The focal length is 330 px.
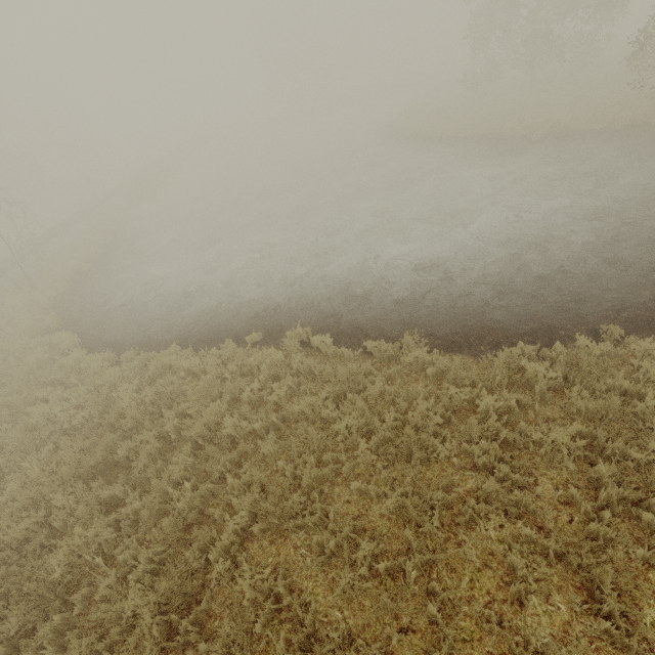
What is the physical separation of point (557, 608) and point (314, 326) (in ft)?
21.4

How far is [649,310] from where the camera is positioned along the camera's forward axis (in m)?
6.32

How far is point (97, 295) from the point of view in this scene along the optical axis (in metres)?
14.3

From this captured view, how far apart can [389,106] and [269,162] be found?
18277 mm

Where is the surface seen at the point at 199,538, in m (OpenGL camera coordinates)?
(-1.81, -2.97, -4.61)

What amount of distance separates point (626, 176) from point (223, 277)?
1432 cm

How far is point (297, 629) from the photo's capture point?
393 centimetres

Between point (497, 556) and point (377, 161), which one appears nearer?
point (497, 556)

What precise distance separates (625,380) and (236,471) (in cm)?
656

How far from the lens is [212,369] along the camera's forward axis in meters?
7.47

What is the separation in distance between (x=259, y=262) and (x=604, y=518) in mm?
11805

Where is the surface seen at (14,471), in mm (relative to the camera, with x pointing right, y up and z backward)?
(-6567, -3020, -6879)

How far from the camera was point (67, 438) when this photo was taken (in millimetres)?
7020

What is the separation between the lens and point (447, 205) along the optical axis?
12727 millimetres

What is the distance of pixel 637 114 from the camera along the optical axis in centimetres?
1452

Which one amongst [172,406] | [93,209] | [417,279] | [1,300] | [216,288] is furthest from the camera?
[93,209]

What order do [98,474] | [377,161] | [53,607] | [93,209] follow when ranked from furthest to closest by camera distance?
[93,209], [377,161], [98,474], [53,607]

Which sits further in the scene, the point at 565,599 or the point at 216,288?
the point at 216,288

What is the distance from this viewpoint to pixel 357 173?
1942 centimetres

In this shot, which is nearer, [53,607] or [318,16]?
[53,607]

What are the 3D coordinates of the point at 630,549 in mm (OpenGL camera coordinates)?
(3482, -2542, -3758)

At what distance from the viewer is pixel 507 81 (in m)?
28.5
